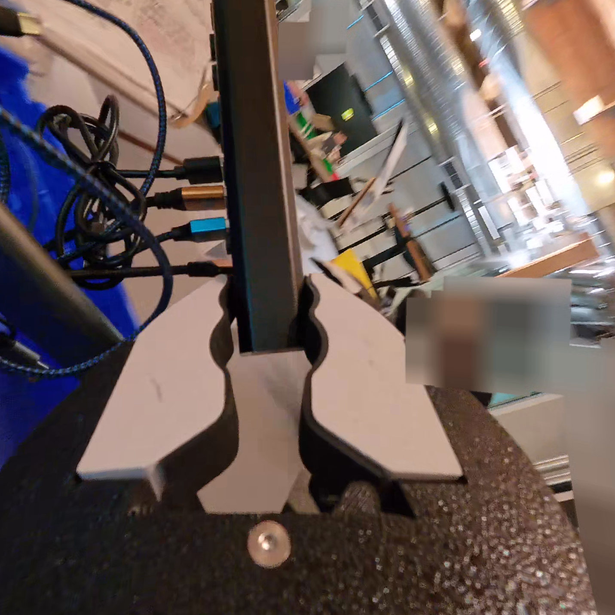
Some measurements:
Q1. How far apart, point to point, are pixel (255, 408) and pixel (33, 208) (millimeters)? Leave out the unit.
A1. 389

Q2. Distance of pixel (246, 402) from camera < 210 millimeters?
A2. No.

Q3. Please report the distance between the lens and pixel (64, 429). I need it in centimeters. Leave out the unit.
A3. 6.4

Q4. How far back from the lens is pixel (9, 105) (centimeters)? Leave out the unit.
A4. 22.5

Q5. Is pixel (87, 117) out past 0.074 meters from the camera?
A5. Yes.

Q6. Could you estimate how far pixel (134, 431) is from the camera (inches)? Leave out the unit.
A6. 2.6

